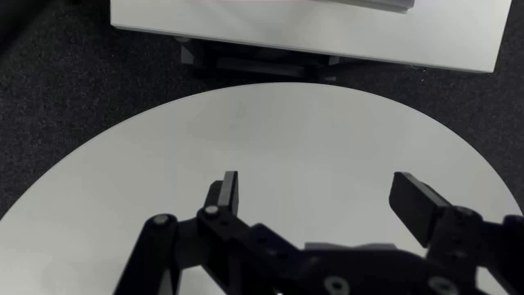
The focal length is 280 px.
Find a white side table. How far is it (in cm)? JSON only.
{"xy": [286, 33], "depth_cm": 42.3}
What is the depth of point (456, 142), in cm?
50.5
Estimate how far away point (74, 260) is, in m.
0.471
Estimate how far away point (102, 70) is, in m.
1.069
